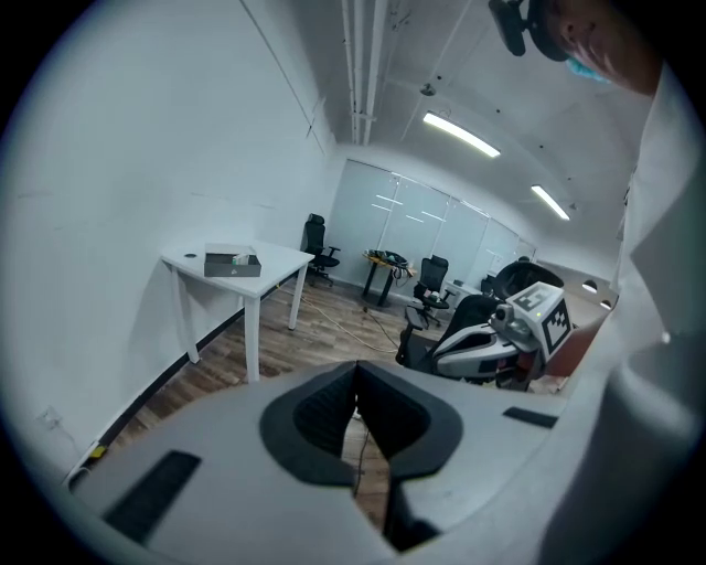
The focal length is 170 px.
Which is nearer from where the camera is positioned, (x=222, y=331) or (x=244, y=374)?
(x=244, y=374)

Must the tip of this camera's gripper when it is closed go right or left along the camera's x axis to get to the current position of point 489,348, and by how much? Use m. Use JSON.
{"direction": "right", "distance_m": 0.151}

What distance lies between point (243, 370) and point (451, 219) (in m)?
3.917

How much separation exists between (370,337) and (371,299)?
1093 millimetres

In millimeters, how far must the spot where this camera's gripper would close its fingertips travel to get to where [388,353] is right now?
1691

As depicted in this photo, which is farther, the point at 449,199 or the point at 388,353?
the point at 449,199

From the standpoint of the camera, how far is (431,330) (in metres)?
2.357

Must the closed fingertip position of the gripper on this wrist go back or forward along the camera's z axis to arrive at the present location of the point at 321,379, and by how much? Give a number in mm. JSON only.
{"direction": "back", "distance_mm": 29}

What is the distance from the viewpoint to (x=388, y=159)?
2733mm

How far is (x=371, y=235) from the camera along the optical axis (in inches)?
123.25

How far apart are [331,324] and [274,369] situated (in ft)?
2.726

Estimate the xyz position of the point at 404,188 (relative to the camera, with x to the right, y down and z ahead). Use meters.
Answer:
(0.933, -1.801, 2.887)

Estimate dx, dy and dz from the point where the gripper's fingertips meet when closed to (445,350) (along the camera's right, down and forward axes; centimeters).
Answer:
(11.1, 3.9, 8.7)

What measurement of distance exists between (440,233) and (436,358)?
3502mm

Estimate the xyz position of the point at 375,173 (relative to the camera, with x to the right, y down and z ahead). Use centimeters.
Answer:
(37.6, -205.4, 282.8)

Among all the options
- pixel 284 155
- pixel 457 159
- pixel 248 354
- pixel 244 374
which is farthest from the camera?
pixel 457 159

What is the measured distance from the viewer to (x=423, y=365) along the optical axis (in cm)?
79.2

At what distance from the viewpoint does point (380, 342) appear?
1750 millimetres

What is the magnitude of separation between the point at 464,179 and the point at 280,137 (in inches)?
135.86

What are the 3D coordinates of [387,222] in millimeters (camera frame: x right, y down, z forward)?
(615, -1142, 3070)

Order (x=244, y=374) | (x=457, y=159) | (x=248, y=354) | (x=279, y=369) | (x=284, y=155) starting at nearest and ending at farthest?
(x=248, y=354) < (x=244, y=374) < (x=279, y=369) < (x=284, y=155) < (x=457, y=159)

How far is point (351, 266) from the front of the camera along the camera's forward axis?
3302 mm

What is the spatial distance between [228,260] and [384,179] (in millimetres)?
3099

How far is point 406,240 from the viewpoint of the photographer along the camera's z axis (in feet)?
10.339

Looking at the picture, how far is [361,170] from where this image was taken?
2.815 m

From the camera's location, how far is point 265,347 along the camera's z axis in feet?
3.871

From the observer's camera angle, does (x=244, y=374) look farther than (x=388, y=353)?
No
